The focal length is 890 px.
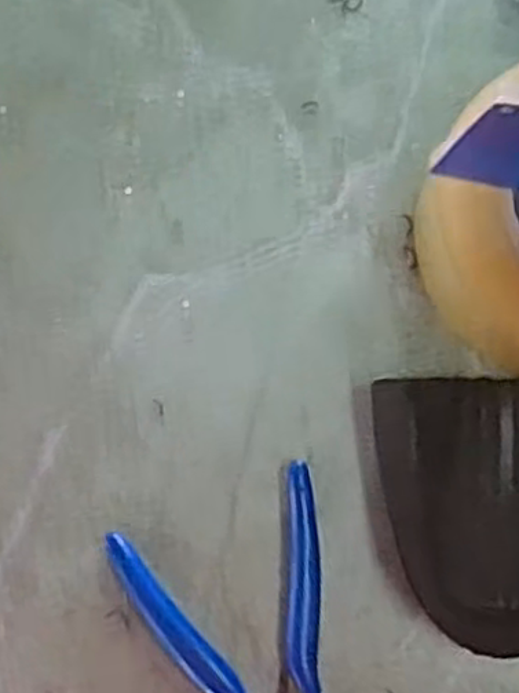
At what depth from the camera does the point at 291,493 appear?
368mm

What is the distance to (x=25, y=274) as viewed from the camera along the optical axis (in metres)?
0.391

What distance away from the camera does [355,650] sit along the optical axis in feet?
1.206

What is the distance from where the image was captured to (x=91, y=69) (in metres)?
0.407

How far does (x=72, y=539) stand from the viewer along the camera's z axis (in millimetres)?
374

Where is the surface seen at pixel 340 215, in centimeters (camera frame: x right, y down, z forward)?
(3.6, -5.9, 39.6)

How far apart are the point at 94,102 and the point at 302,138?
0.318ft

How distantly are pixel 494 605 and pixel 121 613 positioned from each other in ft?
0.489

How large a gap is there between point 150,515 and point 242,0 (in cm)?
24.0

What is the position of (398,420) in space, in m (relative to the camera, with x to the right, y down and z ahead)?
(0.055, 0.029, 0.356)

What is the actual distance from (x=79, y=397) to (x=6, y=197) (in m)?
0.097

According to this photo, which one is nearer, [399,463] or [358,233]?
[399,463]

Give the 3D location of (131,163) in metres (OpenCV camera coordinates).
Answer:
(-0.058, -0.083, 0.399)

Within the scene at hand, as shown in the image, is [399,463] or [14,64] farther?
[14,64]

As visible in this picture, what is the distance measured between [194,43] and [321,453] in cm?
19.7

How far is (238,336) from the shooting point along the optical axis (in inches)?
15.24

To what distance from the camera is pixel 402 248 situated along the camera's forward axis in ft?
1.293

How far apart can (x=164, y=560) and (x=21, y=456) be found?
0.074m

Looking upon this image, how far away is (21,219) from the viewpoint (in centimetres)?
39.5

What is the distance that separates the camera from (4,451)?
37.7 cm

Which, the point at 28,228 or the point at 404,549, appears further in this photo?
the point at 28,228
